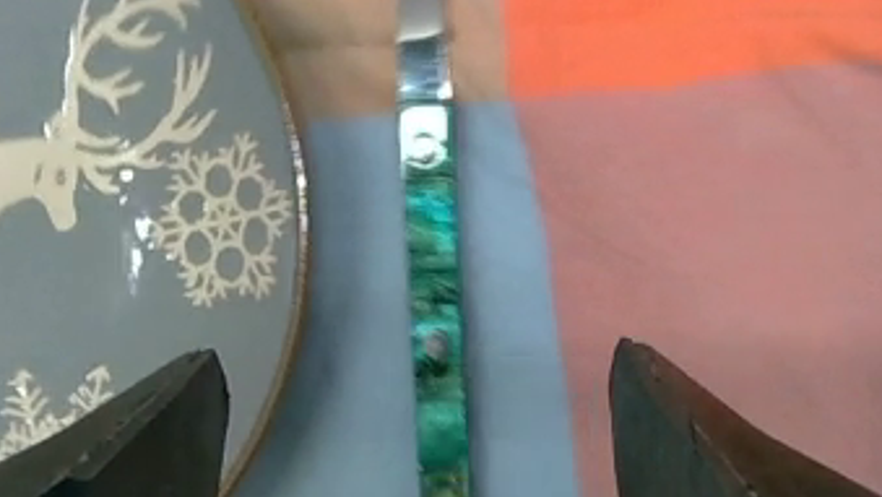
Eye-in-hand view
Test item: indicate whether the cloth seen at (x=745, y=42) is located left or right of the gripper.
right

Still short of the cloth seen at (x=745, y=42) after the jaws advance 8 inches straight ahead? (yes/no)
no

